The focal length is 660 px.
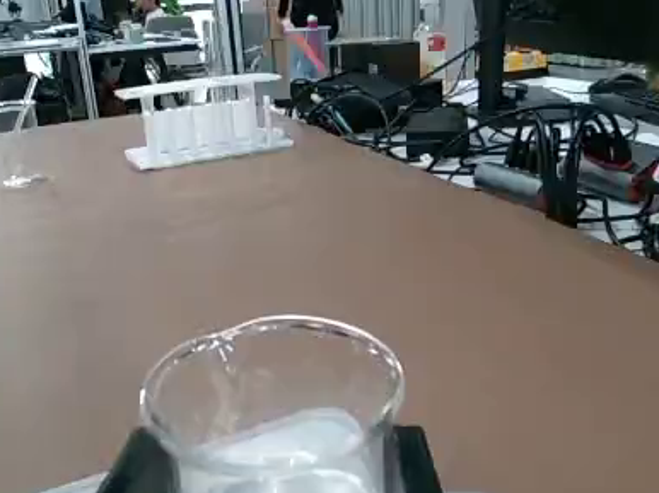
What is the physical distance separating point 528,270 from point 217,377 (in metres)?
0.368

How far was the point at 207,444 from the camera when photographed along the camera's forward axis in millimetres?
170

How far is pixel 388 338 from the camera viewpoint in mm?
409

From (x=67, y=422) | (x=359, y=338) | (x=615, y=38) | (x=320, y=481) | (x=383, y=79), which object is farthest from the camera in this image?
(x=383, y=79)

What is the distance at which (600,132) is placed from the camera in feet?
2.258

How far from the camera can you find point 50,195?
0.764 meters

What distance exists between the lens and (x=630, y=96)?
1.110m

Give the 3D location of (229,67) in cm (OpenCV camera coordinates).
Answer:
(-20.0, -35.9, 130.3)

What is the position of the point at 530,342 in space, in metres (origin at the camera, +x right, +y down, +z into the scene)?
(0.119, 0.056, 0.396)

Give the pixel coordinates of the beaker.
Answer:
[275,463]

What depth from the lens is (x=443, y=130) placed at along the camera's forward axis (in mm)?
870

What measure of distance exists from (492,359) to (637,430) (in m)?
0.087

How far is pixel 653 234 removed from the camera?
539 mm

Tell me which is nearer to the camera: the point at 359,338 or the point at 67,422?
the point at 359,338

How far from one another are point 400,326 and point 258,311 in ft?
0.323

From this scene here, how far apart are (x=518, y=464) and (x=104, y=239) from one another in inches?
17.19

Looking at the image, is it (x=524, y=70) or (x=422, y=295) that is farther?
(x=524, y=70)

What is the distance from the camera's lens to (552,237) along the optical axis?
54.9 cm
